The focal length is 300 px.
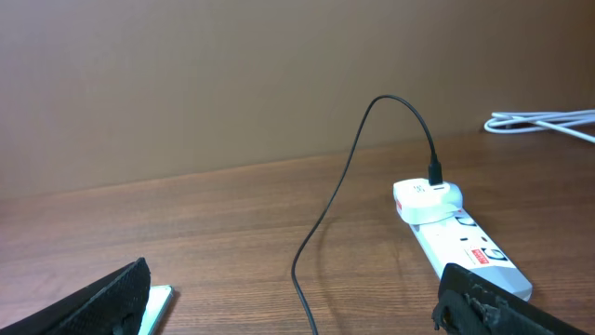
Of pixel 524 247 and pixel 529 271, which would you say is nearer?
pixel 529 271

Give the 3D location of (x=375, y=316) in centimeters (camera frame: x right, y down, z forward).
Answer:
(7.5, 13.9, 27.8)

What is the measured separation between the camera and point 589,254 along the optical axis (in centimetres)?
29.4

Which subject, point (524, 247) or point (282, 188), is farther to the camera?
point (282, 188)

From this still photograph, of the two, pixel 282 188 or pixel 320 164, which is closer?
pixel 282 188

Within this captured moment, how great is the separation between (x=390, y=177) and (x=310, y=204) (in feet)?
0.463

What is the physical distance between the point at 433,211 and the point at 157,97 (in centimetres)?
53.8

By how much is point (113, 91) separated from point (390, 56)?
0.538 m

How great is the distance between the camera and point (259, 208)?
0.487 metres

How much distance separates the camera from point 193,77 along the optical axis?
578 millimetres

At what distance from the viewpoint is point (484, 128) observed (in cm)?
57.9

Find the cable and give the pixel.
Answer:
(297, 261)

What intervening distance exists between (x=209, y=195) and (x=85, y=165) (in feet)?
1.139

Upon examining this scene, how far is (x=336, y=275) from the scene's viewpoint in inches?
13.01

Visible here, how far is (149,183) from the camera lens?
665 millimetres

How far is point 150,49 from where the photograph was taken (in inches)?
21.98

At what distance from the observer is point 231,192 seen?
1.820 feet

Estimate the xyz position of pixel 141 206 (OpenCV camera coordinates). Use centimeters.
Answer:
(-29.2, 7.5, 57.4)
